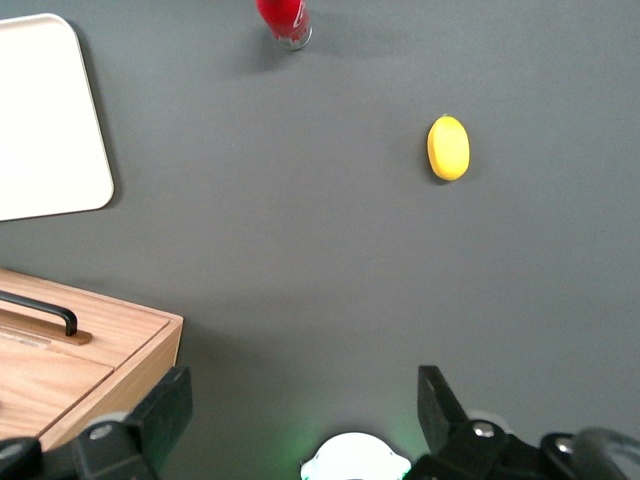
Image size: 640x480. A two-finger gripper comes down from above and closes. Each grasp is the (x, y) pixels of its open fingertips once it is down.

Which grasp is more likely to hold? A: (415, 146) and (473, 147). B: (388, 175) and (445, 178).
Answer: A

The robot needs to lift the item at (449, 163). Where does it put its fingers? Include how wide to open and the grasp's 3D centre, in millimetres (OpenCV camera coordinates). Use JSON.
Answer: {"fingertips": [[418, 151], [470, 147]], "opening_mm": 70, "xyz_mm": [163, -124, 523]}

